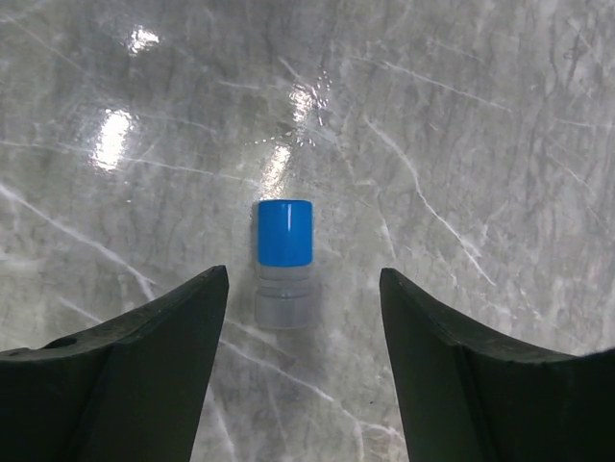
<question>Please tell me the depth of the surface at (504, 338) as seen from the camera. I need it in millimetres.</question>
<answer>80 millimetres</answer>
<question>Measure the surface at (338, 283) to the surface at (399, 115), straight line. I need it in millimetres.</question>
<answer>101 millimetres</answer>
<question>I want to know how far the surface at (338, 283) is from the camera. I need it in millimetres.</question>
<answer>213 millimetres</answer>
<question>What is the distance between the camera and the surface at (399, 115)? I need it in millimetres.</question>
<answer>215 millimetres</answer>
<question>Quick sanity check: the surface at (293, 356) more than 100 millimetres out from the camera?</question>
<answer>yes</answer>
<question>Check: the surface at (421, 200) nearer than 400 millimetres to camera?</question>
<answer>yes</answer>
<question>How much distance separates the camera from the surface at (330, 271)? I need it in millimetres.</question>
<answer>211 millimetres</answer>
